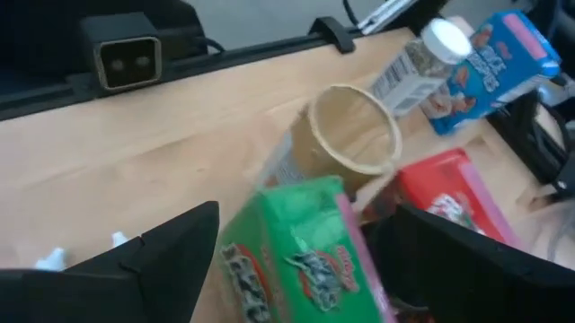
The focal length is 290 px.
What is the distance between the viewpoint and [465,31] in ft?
1.701

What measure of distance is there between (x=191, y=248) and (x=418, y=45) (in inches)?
10.75

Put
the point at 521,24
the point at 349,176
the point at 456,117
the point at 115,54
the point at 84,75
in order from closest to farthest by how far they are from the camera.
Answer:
the point at 349,176 < the point at 115,54 < the point at 84,75 < the point at 521,24 < the point at 456,117

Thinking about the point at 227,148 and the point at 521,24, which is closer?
the point at 227,148

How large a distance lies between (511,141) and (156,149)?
463mm

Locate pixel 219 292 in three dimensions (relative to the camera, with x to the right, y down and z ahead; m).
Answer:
(-0.044, 0.087, 0.196)

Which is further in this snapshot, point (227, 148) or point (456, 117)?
point (456, 117)

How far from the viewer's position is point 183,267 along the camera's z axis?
0.078m

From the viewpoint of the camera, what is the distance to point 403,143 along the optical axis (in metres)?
0.334

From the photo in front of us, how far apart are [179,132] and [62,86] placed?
8.9 centimetres

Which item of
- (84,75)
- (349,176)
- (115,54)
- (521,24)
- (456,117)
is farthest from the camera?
(456,117)

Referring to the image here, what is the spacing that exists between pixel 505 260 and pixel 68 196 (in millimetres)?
227

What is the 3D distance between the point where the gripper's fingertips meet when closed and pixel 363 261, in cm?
2.5

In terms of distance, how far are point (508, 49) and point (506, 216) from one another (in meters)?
0.190

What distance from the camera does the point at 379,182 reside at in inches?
11.47

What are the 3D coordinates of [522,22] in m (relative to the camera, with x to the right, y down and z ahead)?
(0.232, -0.138, 0.283)

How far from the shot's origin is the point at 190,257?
0.083 meters

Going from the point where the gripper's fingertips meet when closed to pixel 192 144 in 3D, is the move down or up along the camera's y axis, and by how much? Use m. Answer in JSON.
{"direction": "up", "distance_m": 0.034}

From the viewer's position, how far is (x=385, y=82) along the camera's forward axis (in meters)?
0.304

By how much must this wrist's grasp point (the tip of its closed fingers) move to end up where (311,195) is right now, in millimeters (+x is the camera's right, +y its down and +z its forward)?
(-1, -6, 4)

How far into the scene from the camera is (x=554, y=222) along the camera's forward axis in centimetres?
37.5

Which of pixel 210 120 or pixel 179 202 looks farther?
pixel 210 120

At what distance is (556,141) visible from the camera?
470mm

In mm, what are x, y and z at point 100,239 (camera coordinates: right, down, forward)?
(-118, 48, 184)

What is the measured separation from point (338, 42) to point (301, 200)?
0.307 meters

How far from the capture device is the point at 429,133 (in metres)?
0.360

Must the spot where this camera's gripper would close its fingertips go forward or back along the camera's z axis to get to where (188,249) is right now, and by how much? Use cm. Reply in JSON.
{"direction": "back", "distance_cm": 2.8}
